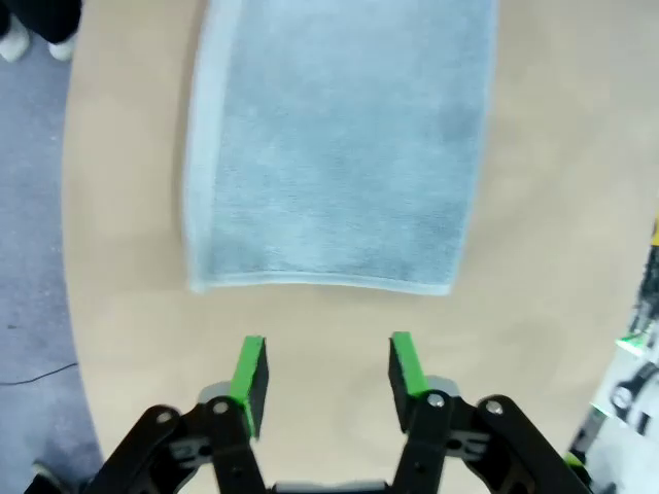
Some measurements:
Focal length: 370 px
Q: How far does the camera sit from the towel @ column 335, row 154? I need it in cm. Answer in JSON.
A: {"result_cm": 22}
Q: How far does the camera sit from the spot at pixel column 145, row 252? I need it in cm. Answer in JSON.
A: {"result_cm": 21}
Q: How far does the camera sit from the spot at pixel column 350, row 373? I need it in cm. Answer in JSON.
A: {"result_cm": 27}
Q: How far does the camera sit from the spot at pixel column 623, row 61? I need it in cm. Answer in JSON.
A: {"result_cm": 26}
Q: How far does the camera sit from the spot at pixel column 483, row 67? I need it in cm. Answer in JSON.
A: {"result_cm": 23}
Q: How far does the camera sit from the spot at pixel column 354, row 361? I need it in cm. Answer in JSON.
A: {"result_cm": 27}
